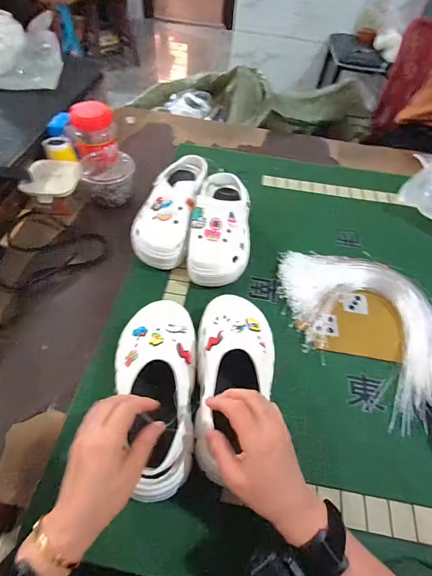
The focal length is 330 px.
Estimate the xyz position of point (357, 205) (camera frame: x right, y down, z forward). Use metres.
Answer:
(0.334, -0.195, 0.791)

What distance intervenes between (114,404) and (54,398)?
0.208m

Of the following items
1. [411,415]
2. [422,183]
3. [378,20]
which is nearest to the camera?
[411,415]

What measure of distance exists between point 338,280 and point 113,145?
1.905 feet

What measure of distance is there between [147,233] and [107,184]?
7.39 inches

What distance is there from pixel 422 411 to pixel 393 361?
0.086 metres

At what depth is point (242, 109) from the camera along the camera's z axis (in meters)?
1.233

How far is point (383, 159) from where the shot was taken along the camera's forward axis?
2.973ft

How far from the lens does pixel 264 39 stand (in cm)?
232.6

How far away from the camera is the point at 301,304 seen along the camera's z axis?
59.1 cm

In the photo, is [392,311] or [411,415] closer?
[411,415]

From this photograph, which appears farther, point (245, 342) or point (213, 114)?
point (213, 114)

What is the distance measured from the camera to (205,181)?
67.6cm

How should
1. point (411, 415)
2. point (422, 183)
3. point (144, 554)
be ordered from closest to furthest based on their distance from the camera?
1. point (144, 554)
2. point (411, 415)
3. point (422, 183)

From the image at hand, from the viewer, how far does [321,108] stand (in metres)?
1.177

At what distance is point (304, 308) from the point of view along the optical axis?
587 millimetres

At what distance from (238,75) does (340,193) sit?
2.254 feet

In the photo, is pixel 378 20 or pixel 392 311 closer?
pixel 392 311

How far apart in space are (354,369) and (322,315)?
0.339 ft

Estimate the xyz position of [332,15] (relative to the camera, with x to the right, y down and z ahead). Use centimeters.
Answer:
(73.2, -170.7, 209.6)

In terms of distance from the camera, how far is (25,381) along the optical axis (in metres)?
0.507

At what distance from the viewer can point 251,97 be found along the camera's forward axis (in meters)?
1.198

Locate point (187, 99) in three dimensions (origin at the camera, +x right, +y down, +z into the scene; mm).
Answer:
(-114, -754, 1340)
